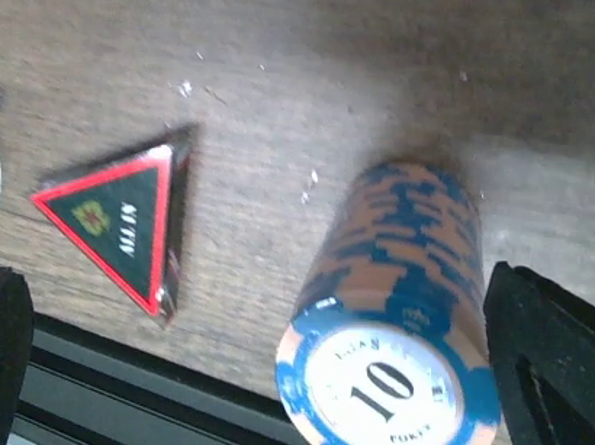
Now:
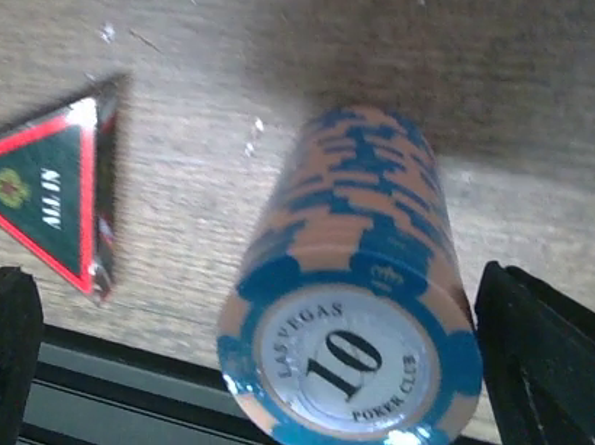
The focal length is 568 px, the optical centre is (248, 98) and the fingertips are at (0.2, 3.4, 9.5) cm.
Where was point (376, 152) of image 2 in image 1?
[416, 208]
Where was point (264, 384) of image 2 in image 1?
[314, 406]
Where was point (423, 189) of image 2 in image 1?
[457, 242]
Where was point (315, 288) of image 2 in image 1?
[357, 325]
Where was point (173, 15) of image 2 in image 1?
[243, 77]
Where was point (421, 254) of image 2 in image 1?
[447, 300]
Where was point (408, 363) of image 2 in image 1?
[436, 393]
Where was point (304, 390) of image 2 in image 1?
[348, 413]
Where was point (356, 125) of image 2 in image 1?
[400, 181]
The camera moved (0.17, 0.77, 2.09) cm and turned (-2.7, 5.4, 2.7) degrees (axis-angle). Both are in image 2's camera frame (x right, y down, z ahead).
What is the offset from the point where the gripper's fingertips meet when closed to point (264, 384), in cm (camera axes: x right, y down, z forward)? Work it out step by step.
Same point in image 1: (314, 406)
Lens distortion: small
Corrected for the turn = (314, 406) rotated by (2.7, -5.4, -2.7) degrees = (273, 368)
Disparity in y = 368 - 384 = -16 px
Pixels from centre = 368 - 98 = 270 px
Depth = (focal length × move down - pixels from centre × move ahead) / disparity = (568 × 0.77 - 270 × 2.09) / (-16) = (437.36 - 564.3) / (-16) = -126.94 / (-16) = 7.9 cm
Right of the camera = (x - centre x) × depth / focal length = (264 - 248) × 7.9 / 568 = 0.2 cm
Down from the camera = (y - centre y) × depth / focal length = (384 - 98) × 7.9 / 568 = 4.0 cm
From the fingertips = (right, down, depth) - fingertips = (0.2, 4.0, 7.9) - (0.2, 3.4, 9.5) = (0.0, 0.6, -1.6) cm
Would closing now pinch that exact spot? yes
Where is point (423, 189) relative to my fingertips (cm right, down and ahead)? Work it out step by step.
Same point in image 1: (457, 242)
Lens distortion: small
Corrected for the turn = (457, 242) rotated by (2.7, -5.4, -2.7) degrees = (402, 202)
Disparity in x = 402 - 423 = -21 px
Pixels from centre = 402 - 248 = 154 px
Depth = (focal length × move right - pixels from centre × move ahead) / disparity = (568 × 0.17 - 154 × 2.09) / (-21) = (96.56 - 321.86) / (-21) = -225.3 / (-21) = 10.7 cm
Right of the camera = (x - centre x) × depth / focal length = (423 - 248) × 10.7 / 568 = 3.3 cm
Down from the camera = (y - centre y) × depth / focal length = (189 - 98) × 10.7 / 568 = 1.7 cm
From the fingertips = (right, down, depth) - fingertips = (3.3, 1.7, 10.7) - (0.2, 3.4, 9.5) = (3.1, -1.7, 1.2) cm
Would closing now pinch that exact spot? no
